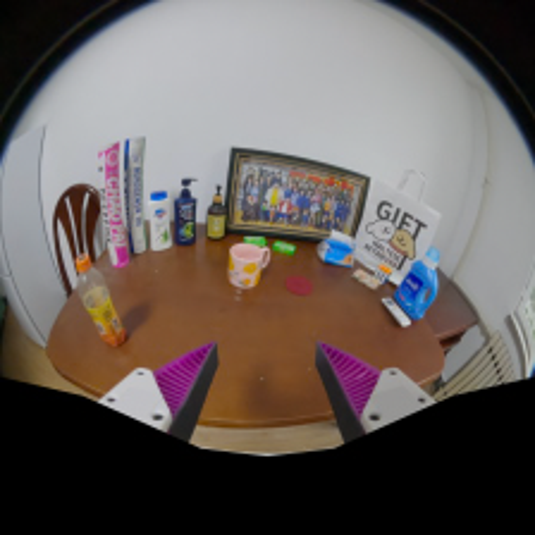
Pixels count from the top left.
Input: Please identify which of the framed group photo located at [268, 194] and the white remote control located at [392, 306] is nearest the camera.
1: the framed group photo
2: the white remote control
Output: 2: the white remote control
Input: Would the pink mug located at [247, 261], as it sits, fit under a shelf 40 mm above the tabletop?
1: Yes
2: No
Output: 2: No
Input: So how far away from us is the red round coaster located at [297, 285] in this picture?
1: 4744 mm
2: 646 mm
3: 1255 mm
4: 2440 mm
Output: 2: 646 mm
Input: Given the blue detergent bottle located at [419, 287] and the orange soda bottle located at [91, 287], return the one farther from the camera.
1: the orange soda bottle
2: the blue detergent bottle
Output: 2: the blue detergent bottle
